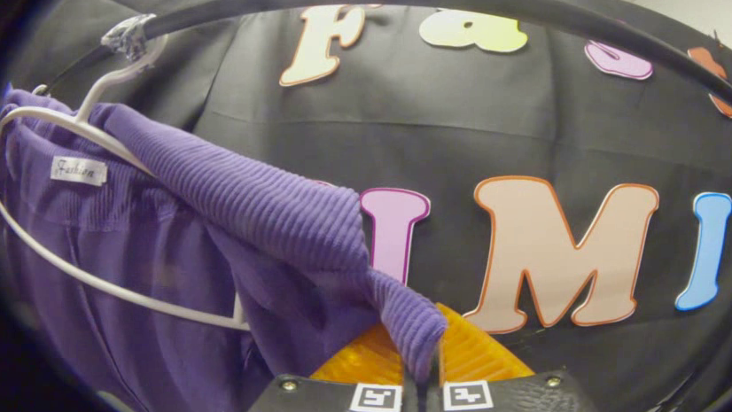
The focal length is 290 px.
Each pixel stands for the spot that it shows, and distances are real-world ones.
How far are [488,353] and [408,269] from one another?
340 mm

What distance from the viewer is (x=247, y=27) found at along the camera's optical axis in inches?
30.27

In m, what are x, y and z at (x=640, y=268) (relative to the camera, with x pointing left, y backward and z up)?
(-0.447, -0.297, -0.135)

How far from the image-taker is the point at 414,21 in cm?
55.5

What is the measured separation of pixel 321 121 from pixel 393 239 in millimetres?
306

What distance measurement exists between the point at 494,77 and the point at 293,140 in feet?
1.406

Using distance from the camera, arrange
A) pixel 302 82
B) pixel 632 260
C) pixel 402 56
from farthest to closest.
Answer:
pixel 302 82 → pixel 402 56 → pixel 632 260

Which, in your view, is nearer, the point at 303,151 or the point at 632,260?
the point at 632,260

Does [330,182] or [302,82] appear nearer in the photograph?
[330,182]

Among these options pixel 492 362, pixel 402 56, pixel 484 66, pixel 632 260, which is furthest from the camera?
pixel 402 56

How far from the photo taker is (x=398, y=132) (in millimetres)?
473

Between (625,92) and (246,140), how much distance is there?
86.2 centimetres

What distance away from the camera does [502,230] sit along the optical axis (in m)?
0.366

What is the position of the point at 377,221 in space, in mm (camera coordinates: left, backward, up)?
(-17, -450, -27)

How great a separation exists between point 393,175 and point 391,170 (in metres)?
0.011

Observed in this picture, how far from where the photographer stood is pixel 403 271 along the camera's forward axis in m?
0.424

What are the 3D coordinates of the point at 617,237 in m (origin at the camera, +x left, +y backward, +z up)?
(-0.388, -0.313, -0.068)

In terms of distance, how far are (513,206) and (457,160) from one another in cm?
12.4

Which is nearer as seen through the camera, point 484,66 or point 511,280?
point 511,280

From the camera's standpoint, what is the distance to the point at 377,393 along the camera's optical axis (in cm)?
6.7

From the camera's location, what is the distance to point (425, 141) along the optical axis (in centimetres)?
45.1

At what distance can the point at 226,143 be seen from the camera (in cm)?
62.4

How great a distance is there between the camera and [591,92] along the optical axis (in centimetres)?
38.6
